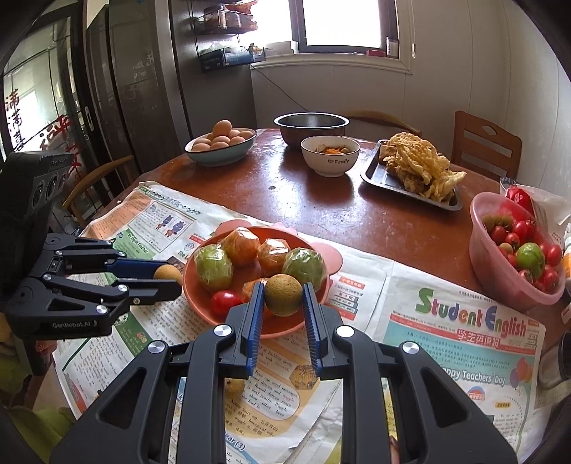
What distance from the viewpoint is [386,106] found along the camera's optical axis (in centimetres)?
92.3

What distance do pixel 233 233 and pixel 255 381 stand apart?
0.155 m

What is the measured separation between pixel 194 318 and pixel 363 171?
1.197ft

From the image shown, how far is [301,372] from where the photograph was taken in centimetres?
16.4

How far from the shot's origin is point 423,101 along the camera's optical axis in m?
0.802

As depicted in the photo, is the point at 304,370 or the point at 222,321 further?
the point at 222,321

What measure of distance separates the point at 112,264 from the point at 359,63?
1259 mm

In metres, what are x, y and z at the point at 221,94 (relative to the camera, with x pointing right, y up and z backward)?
(-0.306, 0.710, -0.898)

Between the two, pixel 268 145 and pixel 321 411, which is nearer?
pixel 321 411

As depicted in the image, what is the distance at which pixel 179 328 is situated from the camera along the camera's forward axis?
0.199 meters

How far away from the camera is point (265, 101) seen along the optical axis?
114.2 centimetres

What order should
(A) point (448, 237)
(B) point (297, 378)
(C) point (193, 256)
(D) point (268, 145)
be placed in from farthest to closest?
(D) point (268, 145) → (A) point (448, 237) → (C) point (193, 256) → (B) point (297, 378)

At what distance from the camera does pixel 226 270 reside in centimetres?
21.6

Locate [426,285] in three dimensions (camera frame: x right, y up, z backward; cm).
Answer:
(16.3, -5.6, -20.6)

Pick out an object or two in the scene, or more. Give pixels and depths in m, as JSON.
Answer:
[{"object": "cherry tomato", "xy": [225, 302], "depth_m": 0.195}]

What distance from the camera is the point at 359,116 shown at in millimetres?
1008

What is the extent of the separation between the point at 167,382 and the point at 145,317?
19.4cm

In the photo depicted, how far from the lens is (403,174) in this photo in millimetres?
363
